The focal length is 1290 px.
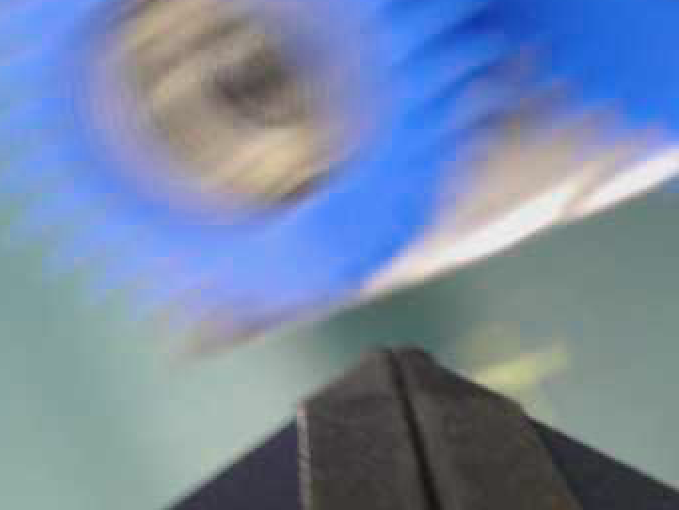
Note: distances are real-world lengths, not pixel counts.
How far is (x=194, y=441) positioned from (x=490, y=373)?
0.209 feet

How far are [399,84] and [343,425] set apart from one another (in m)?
0.06

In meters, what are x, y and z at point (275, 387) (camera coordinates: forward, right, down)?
(0.264, -0.013, 0.027)

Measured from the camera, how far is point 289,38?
0.17 m

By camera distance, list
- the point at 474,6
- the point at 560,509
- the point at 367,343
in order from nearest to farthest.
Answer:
the point at 560,509 → the point at 474,6 → the point at 367,343

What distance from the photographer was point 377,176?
17.2 centimetres

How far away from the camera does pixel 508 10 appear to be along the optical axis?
170 millimetres

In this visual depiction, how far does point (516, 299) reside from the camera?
25.2 centimetres

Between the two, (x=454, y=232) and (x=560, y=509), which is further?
(x=454, y=232)

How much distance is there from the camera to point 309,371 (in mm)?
262

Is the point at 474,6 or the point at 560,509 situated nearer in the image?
the point at 560,509

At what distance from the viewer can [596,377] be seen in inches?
10.12

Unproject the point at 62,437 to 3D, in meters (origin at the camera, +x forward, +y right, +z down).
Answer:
(0.272, -0.059, 0.039)

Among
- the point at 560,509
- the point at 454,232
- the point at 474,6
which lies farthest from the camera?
the point at 454,232

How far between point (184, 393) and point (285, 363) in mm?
23

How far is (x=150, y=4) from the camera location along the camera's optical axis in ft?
0.55

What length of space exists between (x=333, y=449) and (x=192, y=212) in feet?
0.23

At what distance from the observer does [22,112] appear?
17.4 cm

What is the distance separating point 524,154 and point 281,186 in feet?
0.17

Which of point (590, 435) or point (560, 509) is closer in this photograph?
point (560, 509)

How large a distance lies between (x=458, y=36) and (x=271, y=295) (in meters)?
0.04

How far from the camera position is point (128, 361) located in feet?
0.87

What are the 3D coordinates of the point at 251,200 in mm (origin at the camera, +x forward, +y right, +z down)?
(175, -12, -7)
